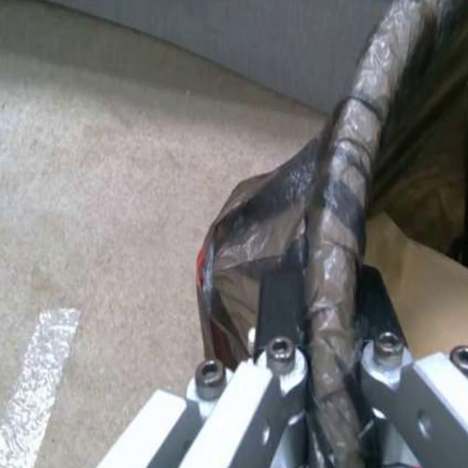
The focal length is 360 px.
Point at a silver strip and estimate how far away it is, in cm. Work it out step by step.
Position in the image: (13, 452)
Edge pixels: (7, 405), (48, 419)
Size in pixels = √((48 - 7)² + (419 - 405)²) = 43 px
True size ≈ 4.7 cm
Depth = focal length × true size / size in pixels = 360 × 4.7 / 43 = 39.3 cm
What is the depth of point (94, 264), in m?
0.477
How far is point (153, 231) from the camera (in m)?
0.510
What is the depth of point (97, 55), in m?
0.623
